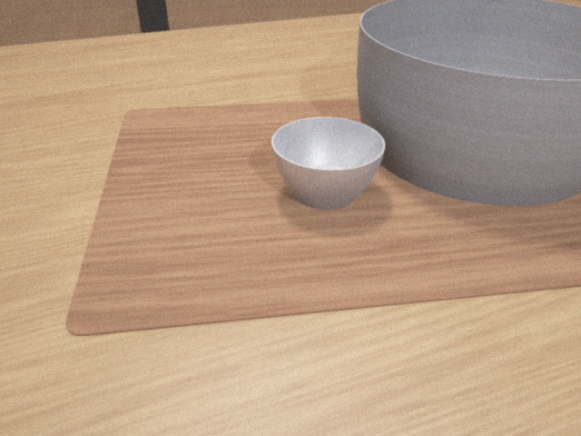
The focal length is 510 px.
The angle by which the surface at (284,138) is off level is 79°.
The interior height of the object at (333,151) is 1.5 in.
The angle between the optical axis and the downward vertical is 54°.
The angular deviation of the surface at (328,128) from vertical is 11°.
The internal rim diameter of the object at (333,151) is 3.4 in.
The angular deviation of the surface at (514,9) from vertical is 0°.
